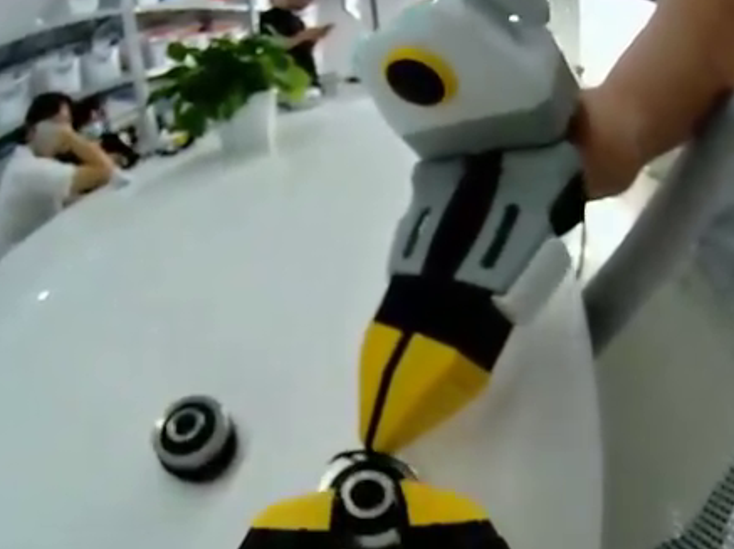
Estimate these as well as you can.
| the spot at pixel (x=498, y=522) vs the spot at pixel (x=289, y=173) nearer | the spot at pixel (x=498, y=522) |
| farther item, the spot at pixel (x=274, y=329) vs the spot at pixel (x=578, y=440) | the spot at pixel (x=274, y=329) |
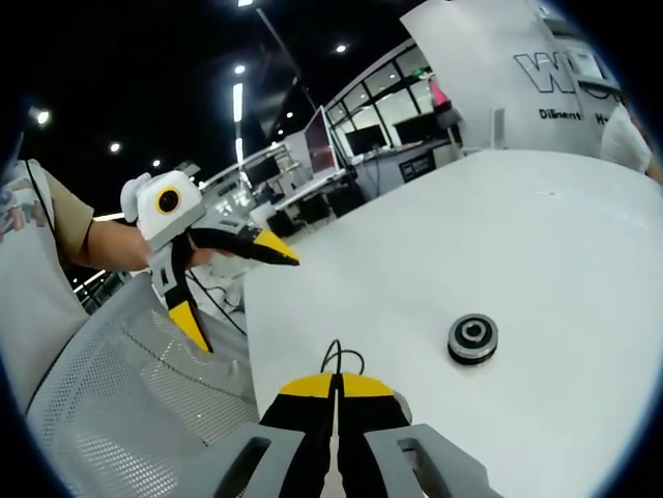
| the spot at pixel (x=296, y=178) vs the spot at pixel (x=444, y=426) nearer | the spot at pixel (x=444, y=426) |
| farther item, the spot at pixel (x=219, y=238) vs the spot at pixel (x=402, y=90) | the spot at pixel (x=402, y=90) |
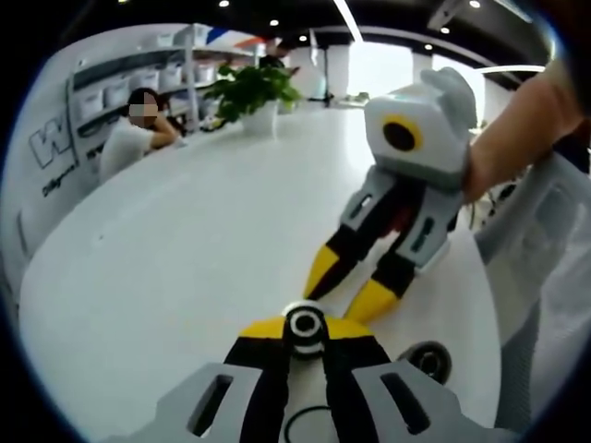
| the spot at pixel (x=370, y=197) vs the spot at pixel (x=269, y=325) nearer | the spot at pixel (x=269, y=325) |
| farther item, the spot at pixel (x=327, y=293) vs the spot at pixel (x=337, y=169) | the spot at pixel (x=337, y=169) |
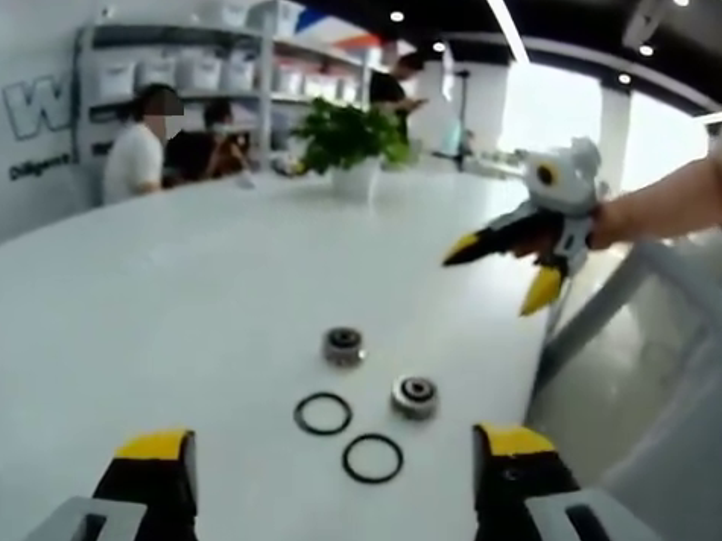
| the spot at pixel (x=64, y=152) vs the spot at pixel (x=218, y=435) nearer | the spot at pixel (x=218, y=435) |
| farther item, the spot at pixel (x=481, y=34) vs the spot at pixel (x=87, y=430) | the spot at pixel (x=481, y=34) |
